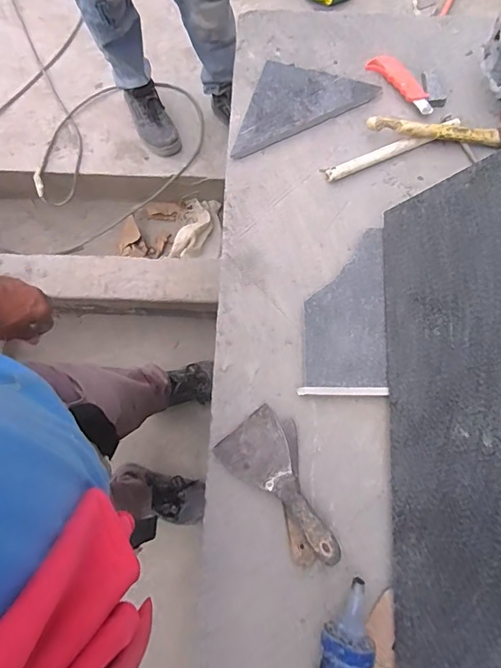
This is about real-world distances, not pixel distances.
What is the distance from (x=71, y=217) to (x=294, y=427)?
4.181ft

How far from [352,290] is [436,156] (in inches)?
12.21

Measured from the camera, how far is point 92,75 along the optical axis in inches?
59.70

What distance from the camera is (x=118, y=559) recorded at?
342 mm

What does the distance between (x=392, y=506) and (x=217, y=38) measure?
1.05 meters

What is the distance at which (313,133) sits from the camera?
0.76m

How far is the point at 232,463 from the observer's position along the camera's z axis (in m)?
0.64

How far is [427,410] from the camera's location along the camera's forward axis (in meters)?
0.58

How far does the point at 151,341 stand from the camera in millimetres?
1484

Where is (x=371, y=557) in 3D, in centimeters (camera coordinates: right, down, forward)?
(15.9, 28.6, 63.5)

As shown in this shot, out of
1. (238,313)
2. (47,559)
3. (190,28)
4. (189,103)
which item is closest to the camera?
(47,559)

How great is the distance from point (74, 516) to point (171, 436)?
40.92 inches

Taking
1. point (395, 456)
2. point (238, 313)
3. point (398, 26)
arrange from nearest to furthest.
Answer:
point (395, 456) → point (238, 313) → point (398, 26)

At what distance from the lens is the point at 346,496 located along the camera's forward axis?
2.128 ft

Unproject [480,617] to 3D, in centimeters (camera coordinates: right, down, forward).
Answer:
(23.3, 28.1, 49.6)

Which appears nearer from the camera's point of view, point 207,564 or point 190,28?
point 207,564

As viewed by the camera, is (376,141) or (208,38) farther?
(208,38)

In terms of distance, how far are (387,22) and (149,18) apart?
1.18 meters

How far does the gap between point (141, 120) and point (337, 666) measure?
1.40 meters

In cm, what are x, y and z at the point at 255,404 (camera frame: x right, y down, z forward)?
(0.8, 9.6, 67.1)

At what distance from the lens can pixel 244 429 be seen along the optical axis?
650 millimetres

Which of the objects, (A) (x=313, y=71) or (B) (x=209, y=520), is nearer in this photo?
(B) (x=209, y=520)

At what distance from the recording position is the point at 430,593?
21.96 inches
